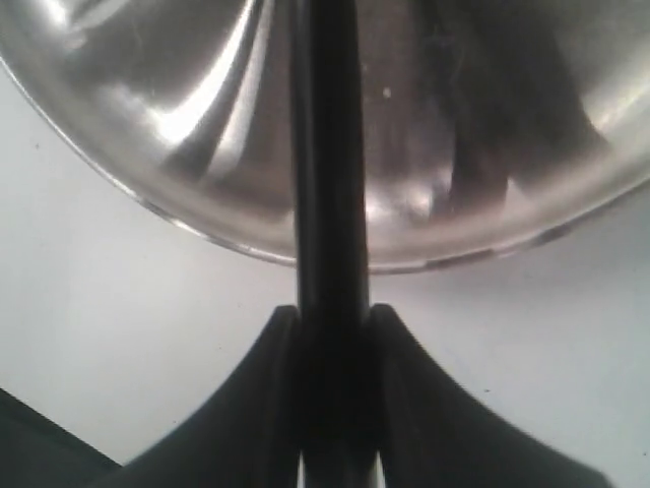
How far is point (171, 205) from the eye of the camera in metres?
0.176

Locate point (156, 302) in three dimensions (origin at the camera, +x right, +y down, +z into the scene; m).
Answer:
(-0.073, 0.035, 0.220)

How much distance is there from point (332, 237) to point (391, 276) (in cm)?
8.1

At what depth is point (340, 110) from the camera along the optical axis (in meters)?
0.100

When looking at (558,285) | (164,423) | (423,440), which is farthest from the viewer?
(164,423)

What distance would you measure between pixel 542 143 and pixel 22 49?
0.170 metres

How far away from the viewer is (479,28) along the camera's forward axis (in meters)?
0.138

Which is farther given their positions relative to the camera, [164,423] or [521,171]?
[164,423]

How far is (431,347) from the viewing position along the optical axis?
18.2 cm

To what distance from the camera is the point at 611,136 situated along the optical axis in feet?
0.442

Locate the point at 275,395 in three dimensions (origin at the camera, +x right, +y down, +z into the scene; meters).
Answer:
(-0.008, 0.028, 0.080)

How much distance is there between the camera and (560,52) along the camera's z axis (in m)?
0.133

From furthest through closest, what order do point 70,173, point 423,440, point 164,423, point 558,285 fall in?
point 164,423 > point 70,173 > point 558,285 > point 423,440

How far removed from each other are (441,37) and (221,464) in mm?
123

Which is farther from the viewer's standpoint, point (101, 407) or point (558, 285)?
point (101, 407)

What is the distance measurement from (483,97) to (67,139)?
149 millimetres

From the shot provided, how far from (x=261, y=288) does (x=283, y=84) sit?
0.080m

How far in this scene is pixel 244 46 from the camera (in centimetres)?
15.9

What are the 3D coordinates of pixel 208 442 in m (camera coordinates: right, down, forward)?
(-0.016, 0.030, 0.069)

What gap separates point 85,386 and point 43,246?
7.9cm

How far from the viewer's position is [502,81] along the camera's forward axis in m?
0.141

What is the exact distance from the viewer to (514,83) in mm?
140

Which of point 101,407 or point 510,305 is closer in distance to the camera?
point 510,305
